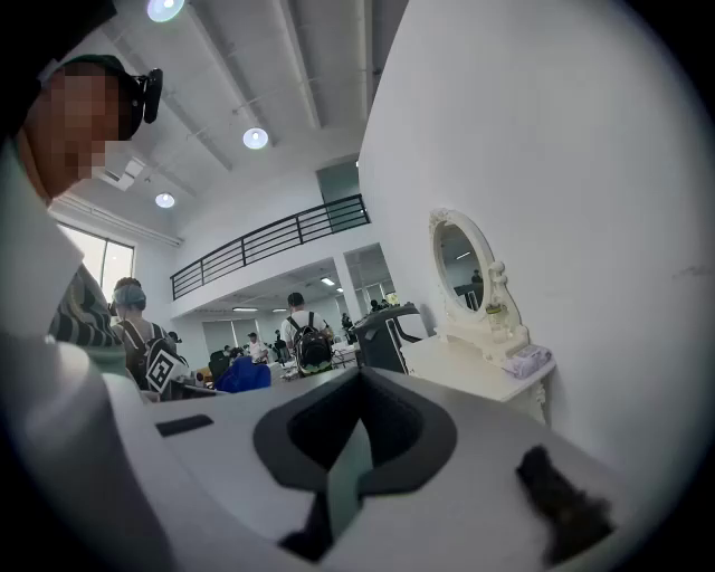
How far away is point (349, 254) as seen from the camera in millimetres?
3431

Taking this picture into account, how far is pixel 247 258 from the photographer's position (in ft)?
11.646

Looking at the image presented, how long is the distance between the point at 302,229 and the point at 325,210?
0.674 metres

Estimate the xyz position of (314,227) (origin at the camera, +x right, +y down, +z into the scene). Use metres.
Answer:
(-0.966, -1.296, 3.532)

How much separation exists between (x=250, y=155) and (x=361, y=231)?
377.6cm

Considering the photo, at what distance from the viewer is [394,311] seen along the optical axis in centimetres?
154.8

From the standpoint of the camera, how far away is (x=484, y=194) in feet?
1.843

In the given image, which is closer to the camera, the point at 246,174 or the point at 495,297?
the point at 495,297

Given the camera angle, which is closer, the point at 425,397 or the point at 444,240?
the point at 425,397

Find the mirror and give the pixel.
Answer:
[459, 267]

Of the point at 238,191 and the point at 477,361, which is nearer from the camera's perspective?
the point at 477,361

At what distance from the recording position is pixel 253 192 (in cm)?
354.1

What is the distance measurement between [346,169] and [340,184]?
18.58 inches

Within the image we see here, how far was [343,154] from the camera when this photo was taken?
3.556 m

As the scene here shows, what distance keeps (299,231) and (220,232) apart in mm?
2275

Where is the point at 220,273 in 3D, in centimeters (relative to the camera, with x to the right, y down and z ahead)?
(-346.2, -33.3, 355.7)

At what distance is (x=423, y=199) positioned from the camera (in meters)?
1.091

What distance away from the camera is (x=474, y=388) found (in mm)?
515
